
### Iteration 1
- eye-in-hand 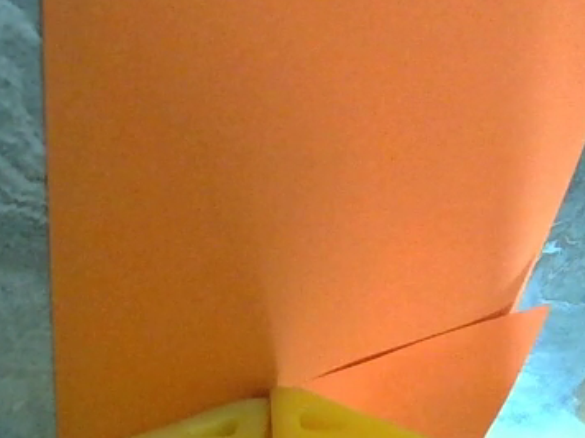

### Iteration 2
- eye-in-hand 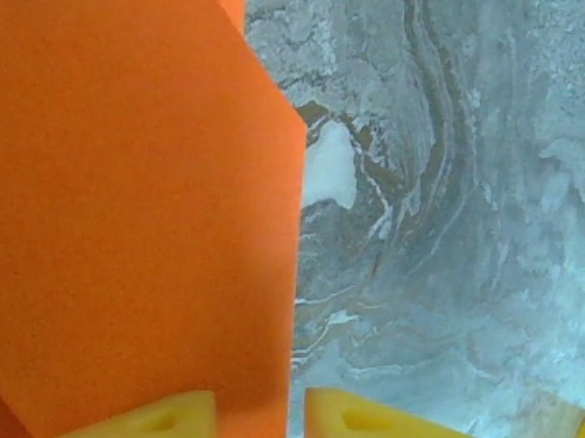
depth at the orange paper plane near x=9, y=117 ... 6.1cm
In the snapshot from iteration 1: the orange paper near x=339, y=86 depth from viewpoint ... 6.5cm
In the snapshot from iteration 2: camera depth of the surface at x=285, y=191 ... 8.7cm
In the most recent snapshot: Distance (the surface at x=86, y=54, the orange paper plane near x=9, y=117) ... 1.0cm
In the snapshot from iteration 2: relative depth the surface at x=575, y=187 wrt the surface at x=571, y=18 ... 5.2cm
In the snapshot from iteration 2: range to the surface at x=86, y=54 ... 6.4cm
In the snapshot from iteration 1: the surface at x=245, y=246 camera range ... 7.0cm
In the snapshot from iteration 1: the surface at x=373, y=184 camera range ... 7.8cm
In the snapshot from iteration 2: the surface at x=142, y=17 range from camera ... 6.6cm
